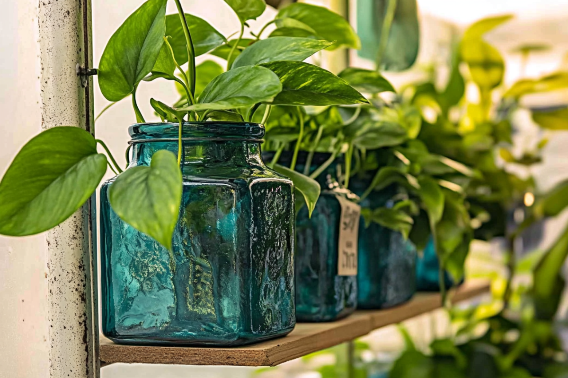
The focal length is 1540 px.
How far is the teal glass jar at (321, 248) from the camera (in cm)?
118.4
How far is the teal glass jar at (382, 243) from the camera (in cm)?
131.5
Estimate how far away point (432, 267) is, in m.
1.597
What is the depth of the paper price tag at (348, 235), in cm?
121.4
